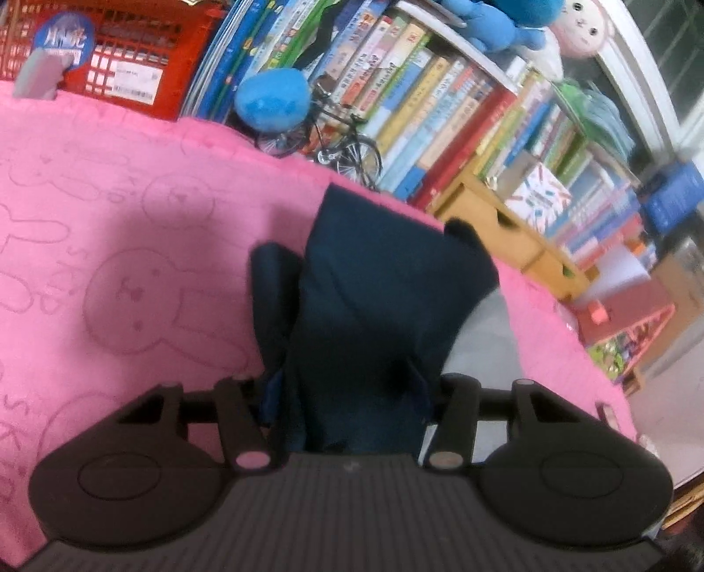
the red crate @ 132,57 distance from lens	21.6 cm
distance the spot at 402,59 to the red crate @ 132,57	30.4 cm
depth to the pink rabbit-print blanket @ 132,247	17.0 cm
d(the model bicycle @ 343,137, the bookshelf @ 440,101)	13.9 cm
